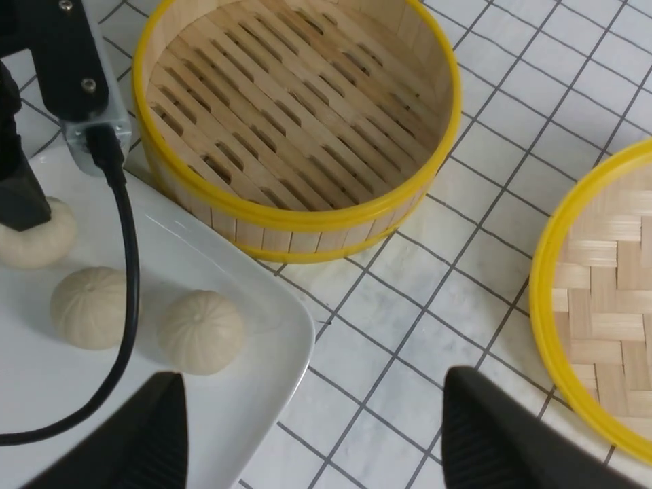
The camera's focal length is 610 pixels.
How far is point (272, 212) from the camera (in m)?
0.37
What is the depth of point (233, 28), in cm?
47.2
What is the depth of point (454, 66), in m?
0.43
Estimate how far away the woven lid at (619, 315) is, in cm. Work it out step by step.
Physical size ≈ 18.4 cm
Endpoints: (619, 153), (619, 447)
Size in pixels = 447 - 153 = 294 px
Distance = focal length × physical size / size in pixels = 610 × 18.4 / 294 = 38.2 cm
